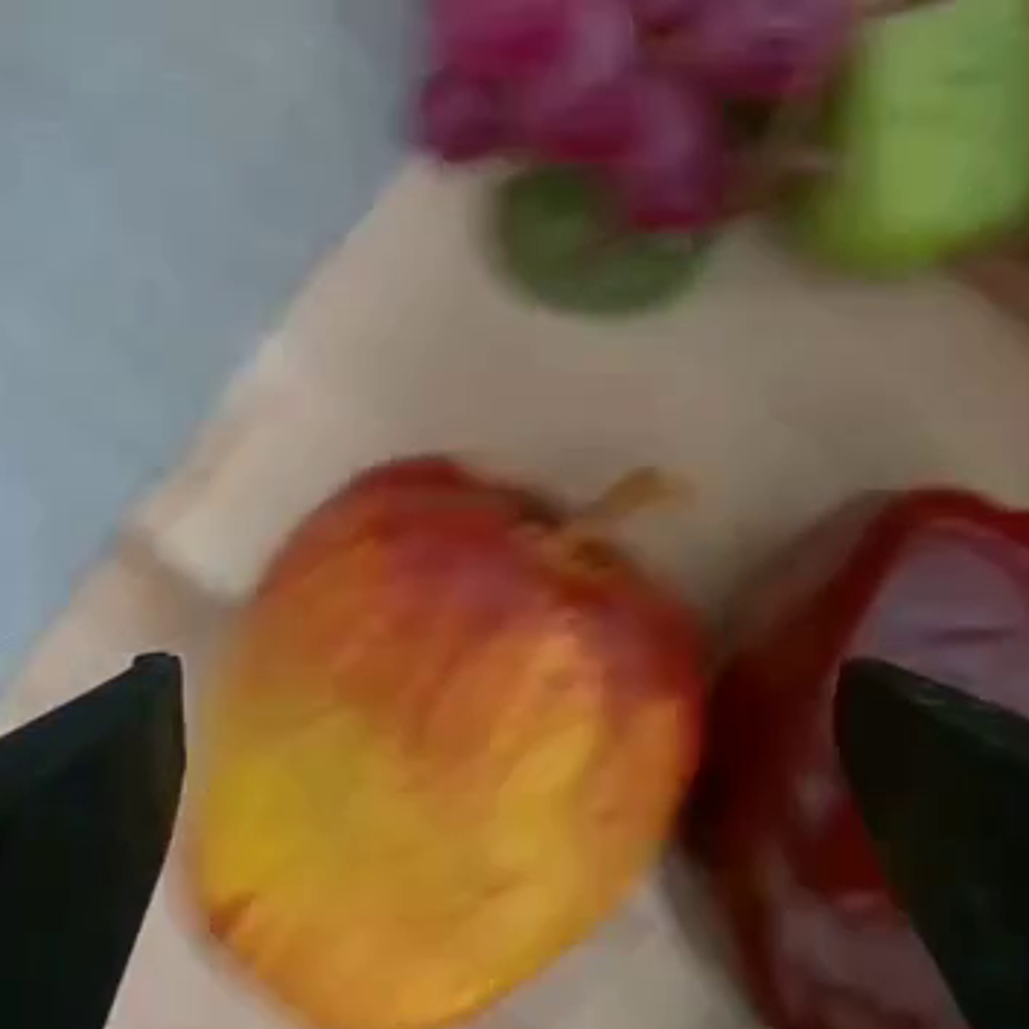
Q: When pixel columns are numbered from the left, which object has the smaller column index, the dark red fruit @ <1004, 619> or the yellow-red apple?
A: the yellow-red apple
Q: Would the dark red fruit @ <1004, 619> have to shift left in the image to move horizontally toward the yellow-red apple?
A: yes
